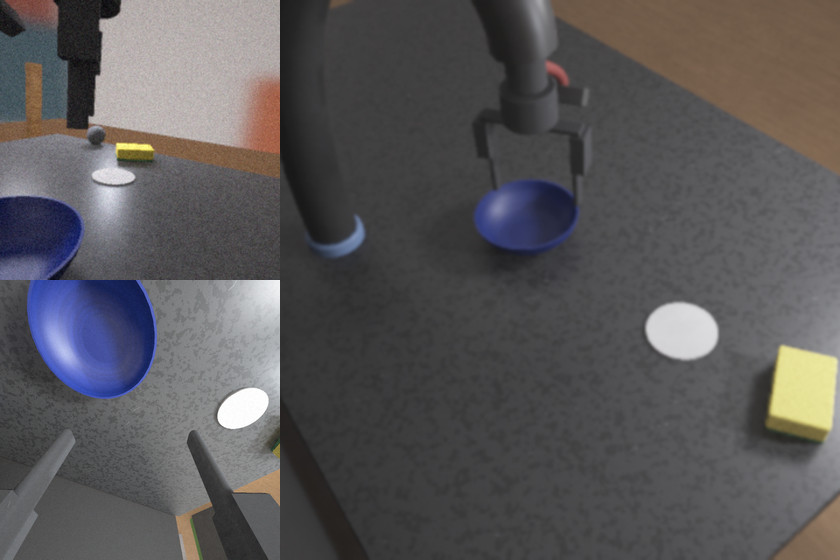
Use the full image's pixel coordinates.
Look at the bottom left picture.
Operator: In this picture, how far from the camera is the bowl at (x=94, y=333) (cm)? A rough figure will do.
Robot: 20cm.
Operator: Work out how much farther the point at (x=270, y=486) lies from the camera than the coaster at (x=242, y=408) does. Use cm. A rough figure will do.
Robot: 136cm.
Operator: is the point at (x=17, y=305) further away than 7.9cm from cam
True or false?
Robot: True.
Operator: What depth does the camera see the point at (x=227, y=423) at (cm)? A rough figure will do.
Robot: 29cm.
